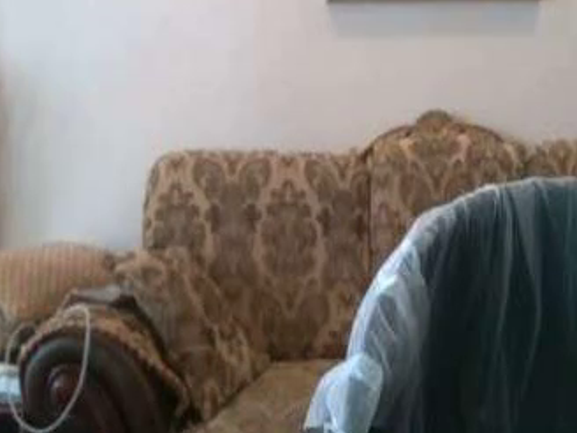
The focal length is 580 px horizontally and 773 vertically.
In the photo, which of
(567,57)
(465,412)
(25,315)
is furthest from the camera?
(567,57)

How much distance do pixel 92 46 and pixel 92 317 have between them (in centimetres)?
110.2

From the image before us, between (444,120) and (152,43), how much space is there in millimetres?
1108

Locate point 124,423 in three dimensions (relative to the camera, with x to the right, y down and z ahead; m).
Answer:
(-0.376, 0.356, 1.313)

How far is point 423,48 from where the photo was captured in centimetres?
215.9

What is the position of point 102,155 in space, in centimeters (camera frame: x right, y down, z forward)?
(-70.2, -17.1, 221.7)

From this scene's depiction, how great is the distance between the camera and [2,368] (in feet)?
5.055

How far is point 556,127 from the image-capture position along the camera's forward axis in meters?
2.146

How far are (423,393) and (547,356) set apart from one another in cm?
7.4

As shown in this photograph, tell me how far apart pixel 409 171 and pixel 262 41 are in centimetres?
68.2

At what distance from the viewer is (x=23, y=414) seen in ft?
4.370

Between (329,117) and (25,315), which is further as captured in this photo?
(329,117)

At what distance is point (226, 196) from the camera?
1.899 m

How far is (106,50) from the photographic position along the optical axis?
2201mm

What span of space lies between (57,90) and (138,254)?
0.951 meters

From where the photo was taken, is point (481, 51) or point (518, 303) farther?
point (481, 51)

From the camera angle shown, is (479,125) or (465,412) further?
(479,125)

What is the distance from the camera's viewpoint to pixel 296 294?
185.8 centimetres

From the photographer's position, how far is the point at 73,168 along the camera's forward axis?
2.224 meters

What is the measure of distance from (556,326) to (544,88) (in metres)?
2.089

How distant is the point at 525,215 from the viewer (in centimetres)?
27.0

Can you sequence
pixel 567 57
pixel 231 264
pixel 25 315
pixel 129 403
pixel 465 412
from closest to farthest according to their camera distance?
pixel 465 412 → pixel 129 403 → pixel 25 315 → pixel 231 264 → pixel 567 57

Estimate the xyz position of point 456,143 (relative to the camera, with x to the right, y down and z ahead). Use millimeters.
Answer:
(573, -186, 1928)
